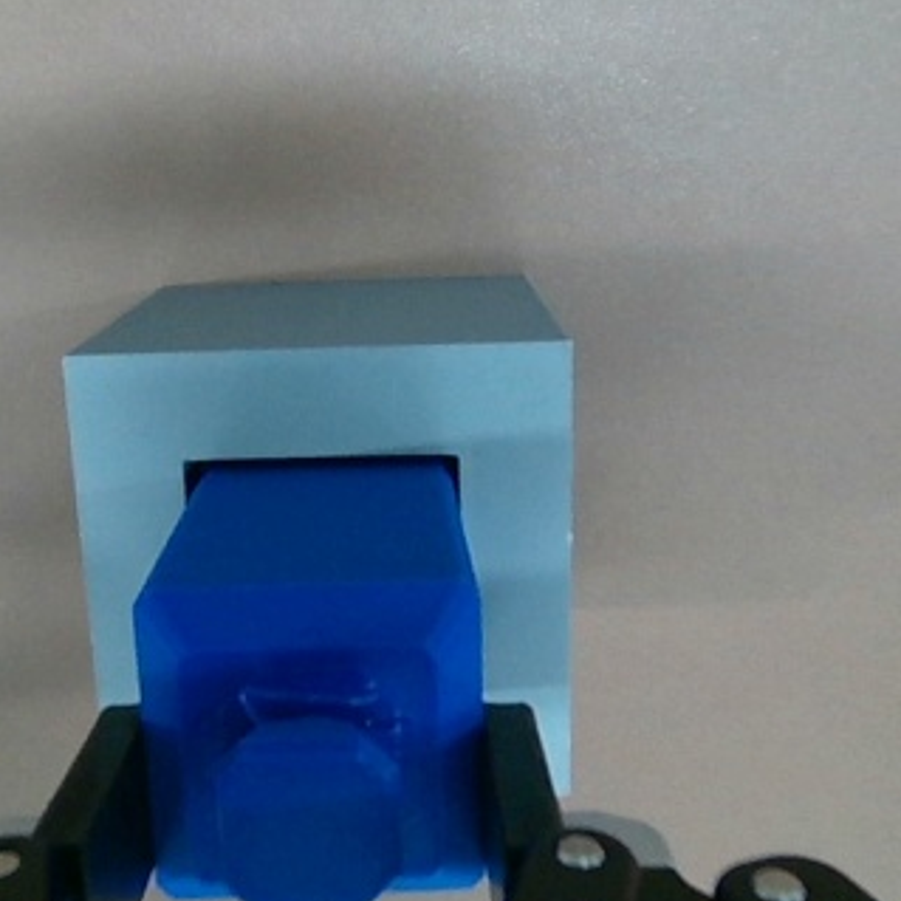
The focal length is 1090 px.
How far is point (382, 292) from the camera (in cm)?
25.1
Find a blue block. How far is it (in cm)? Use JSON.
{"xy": [309, 608], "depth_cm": 14.0}
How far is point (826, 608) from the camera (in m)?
0.288
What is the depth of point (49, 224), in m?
0.267
